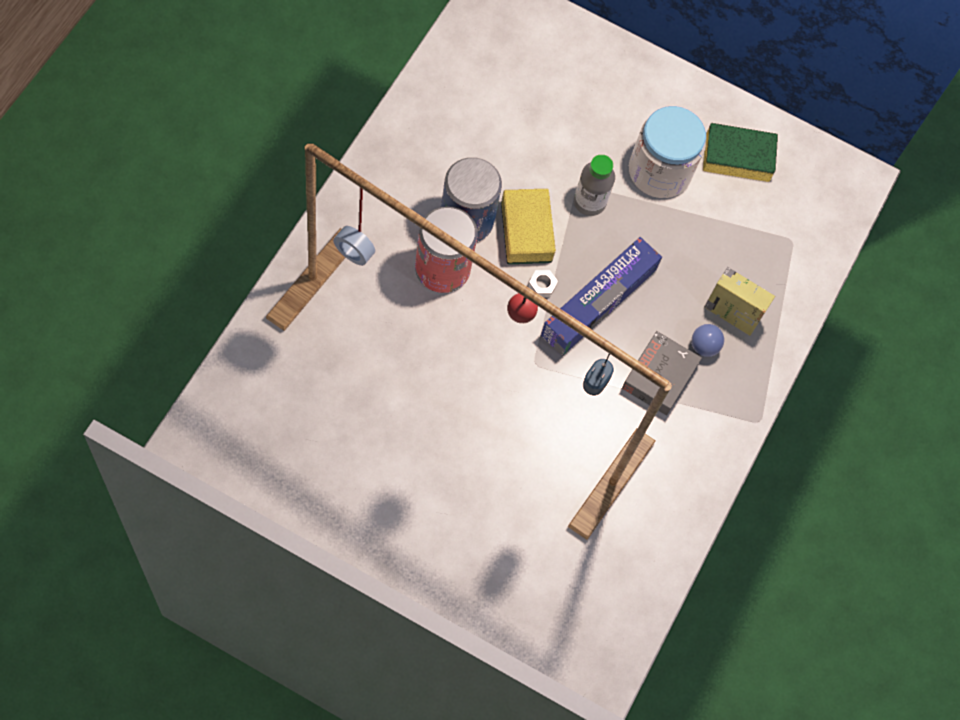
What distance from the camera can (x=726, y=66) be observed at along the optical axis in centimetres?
254.1

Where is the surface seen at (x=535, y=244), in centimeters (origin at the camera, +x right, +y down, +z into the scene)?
(7.3, -15.2, 205.0)

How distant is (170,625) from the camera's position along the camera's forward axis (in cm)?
255.1

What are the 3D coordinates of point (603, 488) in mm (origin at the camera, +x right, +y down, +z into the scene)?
(155, 161, 1956)

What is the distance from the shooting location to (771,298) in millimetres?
2004

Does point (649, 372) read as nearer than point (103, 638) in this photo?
Yes

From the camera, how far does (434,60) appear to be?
2185 mm

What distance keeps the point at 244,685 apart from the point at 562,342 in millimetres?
903

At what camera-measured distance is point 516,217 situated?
2063mm

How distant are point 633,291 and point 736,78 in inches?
25.31

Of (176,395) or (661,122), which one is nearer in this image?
(661,122)

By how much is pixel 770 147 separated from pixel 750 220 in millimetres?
106

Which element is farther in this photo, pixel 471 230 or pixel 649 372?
pixel 471 230

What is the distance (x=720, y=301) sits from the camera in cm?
203.8

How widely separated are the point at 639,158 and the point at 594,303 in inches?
8.53

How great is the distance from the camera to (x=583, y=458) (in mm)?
1981

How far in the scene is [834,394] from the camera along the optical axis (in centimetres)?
281.5
